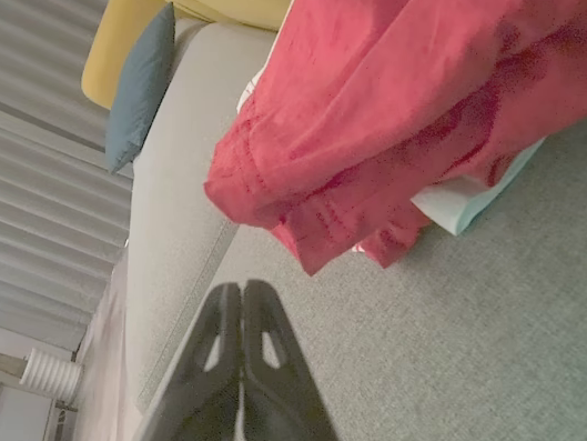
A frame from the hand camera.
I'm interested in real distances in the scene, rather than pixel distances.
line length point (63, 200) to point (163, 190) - 10.7 feet.
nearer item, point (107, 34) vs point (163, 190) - Point (163, 190).
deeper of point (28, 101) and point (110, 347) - Point (28, 101).
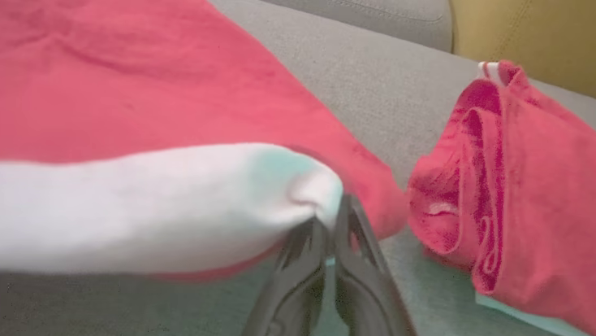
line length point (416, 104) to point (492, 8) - 1.1 feet.
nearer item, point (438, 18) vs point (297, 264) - Point (297, 264).
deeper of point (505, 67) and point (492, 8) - Point (492, 8).
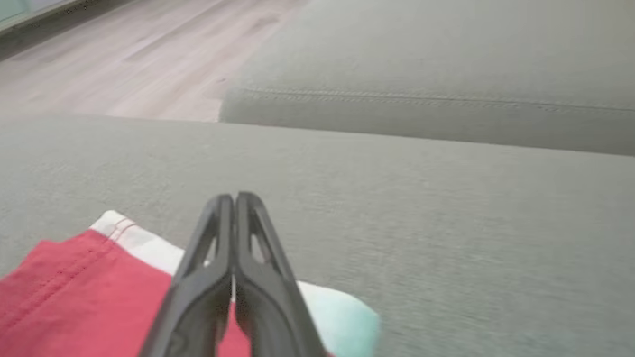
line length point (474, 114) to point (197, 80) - 3.9 feet.
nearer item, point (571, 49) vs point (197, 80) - Point (571, 49).
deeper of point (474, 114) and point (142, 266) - Point (474, 114).
